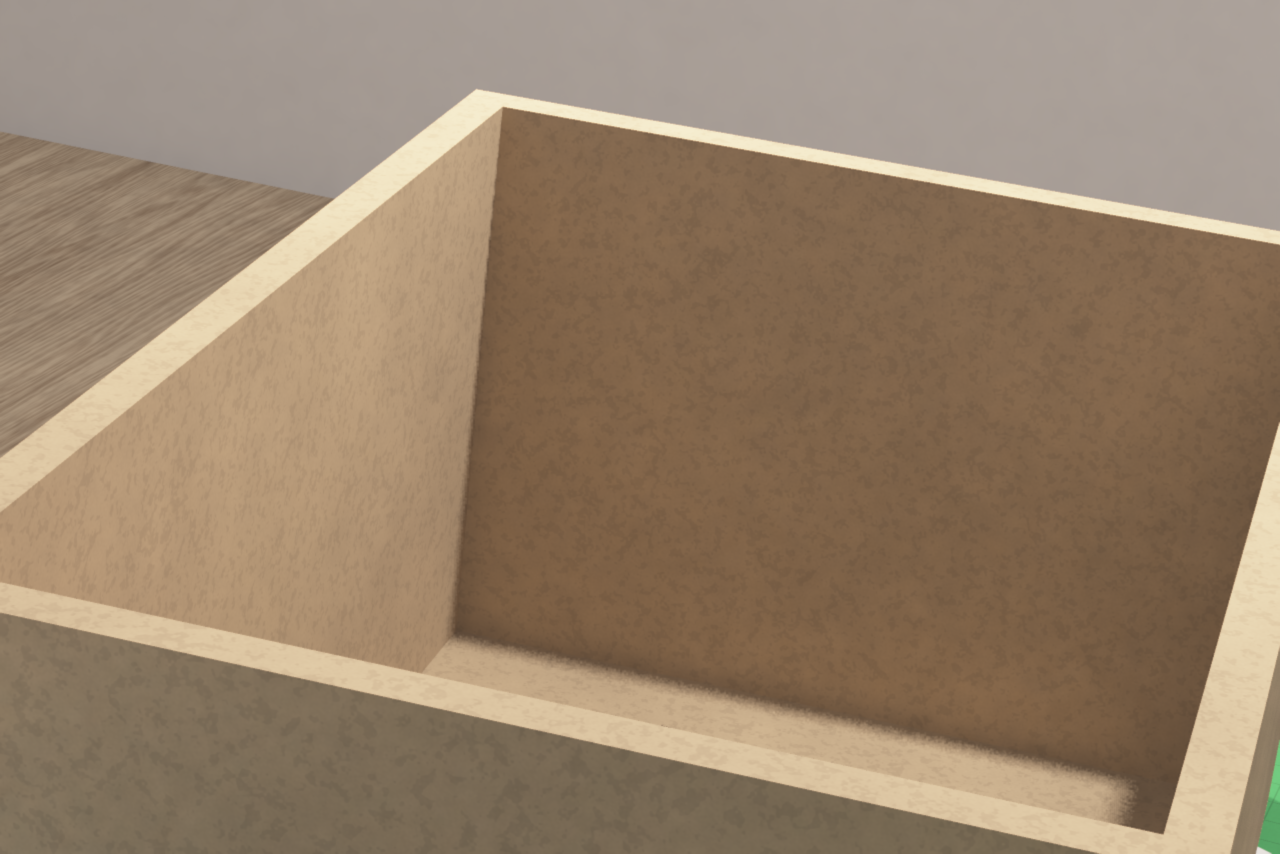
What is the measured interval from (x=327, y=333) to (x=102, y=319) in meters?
2.963

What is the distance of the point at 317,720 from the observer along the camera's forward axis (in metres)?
0.607

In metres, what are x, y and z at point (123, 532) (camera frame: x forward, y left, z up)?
(0.727, 0.113, -0.023)

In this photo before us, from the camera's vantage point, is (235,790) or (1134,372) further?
(1134,372)

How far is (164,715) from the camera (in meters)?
0.615

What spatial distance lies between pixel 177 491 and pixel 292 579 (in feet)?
0.324

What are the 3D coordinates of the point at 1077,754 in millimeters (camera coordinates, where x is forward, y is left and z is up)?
(974, -128, -96)

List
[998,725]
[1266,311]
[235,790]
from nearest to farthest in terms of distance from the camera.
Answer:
[235,790], [1266,311], [998,725]

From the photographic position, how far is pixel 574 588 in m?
1.001

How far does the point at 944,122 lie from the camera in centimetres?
395.1

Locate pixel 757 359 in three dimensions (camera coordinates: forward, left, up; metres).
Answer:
(0.960, -0.034, 0.019)

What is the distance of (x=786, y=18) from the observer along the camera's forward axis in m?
3.969

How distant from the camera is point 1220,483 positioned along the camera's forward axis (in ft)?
3.066

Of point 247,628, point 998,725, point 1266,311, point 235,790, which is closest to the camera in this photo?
point 235,790

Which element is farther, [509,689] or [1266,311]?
[509,689]

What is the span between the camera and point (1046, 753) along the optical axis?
0.977m

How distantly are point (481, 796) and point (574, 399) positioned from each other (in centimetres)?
38.4

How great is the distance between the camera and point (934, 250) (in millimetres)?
934

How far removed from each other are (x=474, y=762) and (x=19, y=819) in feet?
0.310

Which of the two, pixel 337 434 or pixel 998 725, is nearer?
pixel 337 434

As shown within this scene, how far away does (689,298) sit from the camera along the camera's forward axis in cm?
95.9

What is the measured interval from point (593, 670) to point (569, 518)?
4.7cm

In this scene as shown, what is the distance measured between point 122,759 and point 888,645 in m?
0.396
